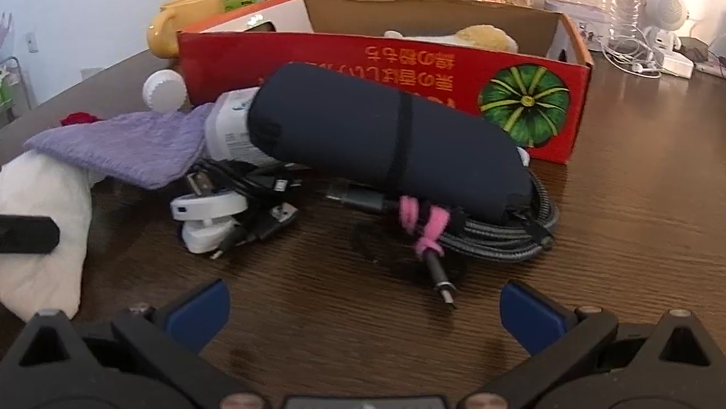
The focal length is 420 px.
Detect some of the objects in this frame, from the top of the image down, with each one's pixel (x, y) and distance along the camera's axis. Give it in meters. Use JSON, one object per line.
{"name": "black cylindrical pouch", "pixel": [391, 140], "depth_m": 0.182}
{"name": "white charger", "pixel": [207, 220], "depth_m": 0.194}

